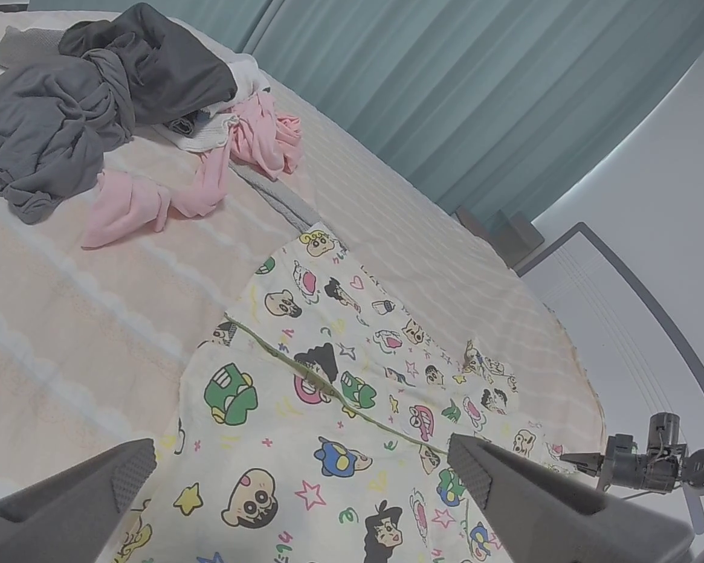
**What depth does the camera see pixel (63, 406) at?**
137 mm

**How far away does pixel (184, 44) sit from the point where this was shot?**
332 mm

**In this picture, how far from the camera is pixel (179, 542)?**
133 mm

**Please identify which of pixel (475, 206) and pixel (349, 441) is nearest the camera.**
Pixel (349, 441)

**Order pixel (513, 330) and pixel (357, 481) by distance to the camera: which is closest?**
Pixel (357, 481)

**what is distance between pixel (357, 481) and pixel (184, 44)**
570 mm

